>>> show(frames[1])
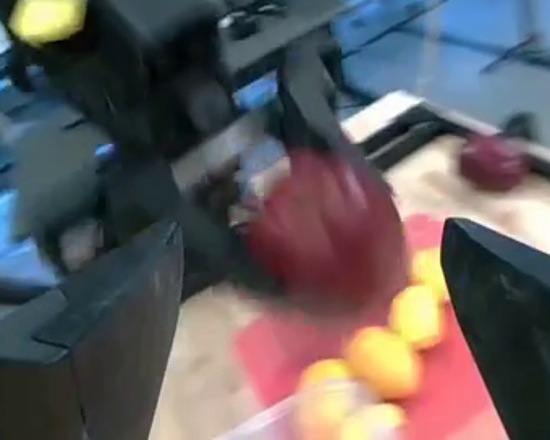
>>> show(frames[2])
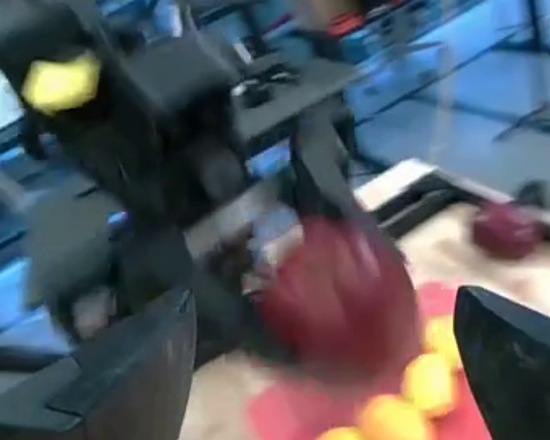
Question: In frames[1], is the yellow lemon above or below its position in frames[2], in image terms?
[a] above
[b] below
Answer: a

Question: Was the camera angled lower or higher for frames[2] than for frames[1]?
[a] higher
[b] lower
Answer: a

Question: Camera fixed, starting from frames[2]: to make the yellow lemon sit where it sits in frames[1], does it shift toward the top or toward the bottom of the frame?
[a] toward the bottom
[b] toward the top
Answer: b

